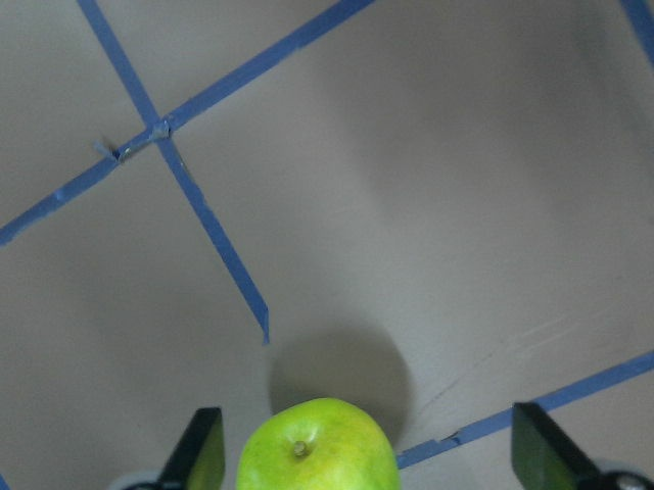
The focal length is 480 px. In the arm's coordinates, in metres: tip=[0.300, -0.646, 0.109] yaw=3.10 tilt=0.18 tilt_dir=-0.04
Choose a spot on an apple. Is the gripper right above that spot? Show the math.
Apple: pixel (321, 444)
Where the gripper would land: (385, 326)
Error right in the picture ≈ -0.029 m
Error up in the picture ≈ -0.046 m
Picture right, in the arm's axes = (cos(yaw), sin(yaw)) = (cos(3.10), sin(3.10)) = (-0.999, 0.042)
Picture up, in the arm's axes = (-sin(yaw), cos(yaw)) = (-0.042, -0.999)
Move = error right × picture right + error up × picture up = -0.029 × (-0.999, 0.042) + (-0.046) × (-0.042, -0.999) = (0.031, 0.045) m
New position = tip + move = (0.300, -0.646) + (0.031, 0.045) = (0.331, -0.601) m
Distance to move = √(0.031² + 0.045²) = 0.055 m
Lined up (within 0.02 m)? 0.055 ≥ 0.02, so no
